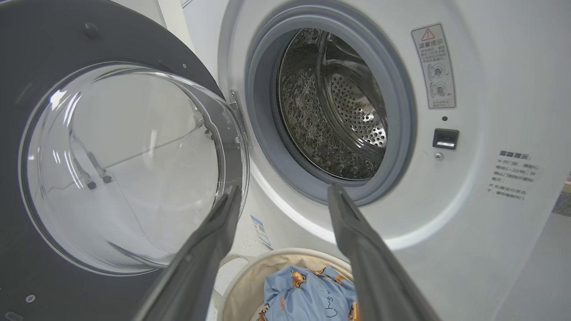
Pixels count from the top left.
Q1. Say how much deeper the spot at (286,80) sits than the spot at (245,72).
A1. 66 mm

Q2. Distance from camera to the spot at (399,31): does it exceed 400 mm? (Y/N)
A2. N

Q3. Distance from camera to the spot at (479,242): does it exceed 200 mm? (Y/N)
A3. Y

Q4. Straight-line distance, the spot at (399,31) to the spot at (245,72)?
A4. 297 mm

